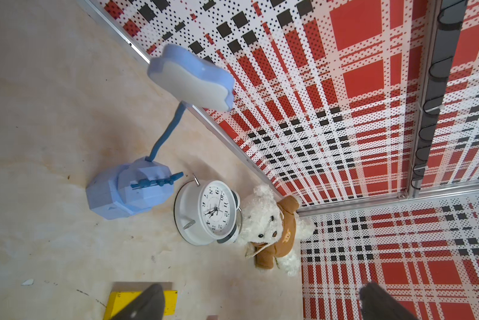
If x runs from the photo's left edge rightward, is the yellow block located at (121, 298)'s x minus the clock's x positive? no
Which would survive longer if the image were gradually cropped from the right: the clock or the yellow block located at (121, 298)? the yellow block
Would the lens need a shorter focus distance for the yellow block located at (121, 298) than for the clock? yes
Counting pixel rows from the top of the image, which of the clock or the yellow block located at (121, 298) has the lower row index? the clock
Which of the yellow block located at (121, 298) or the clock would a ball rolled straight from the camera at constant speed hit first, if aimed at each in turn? the yellow block
